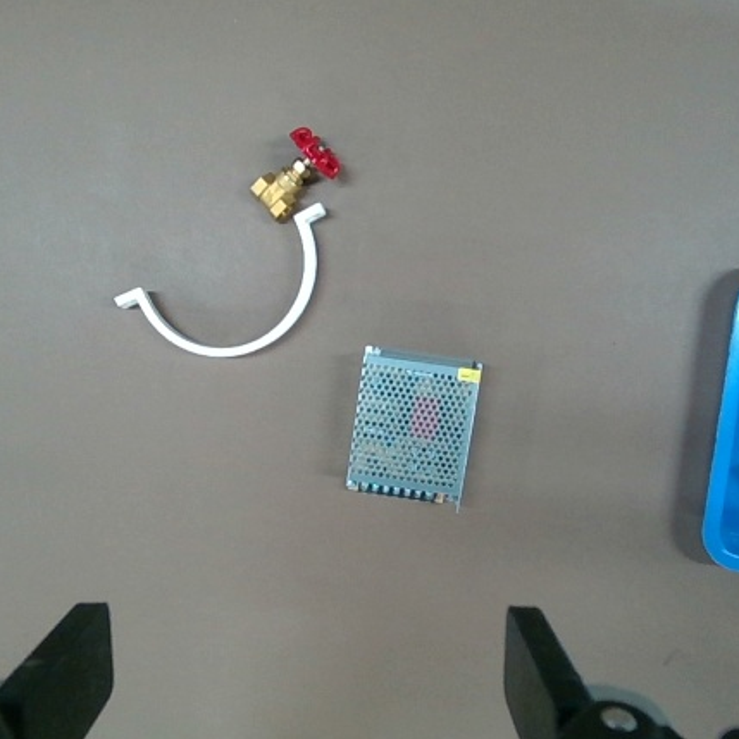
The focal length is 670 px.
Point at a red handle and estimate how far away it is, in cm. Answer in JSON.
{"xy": [307, 142], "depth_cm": 54.3}
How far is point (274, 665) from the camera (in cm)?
63.2
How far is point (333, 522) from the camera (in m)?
0.615
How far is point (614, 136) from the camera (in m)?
0.569
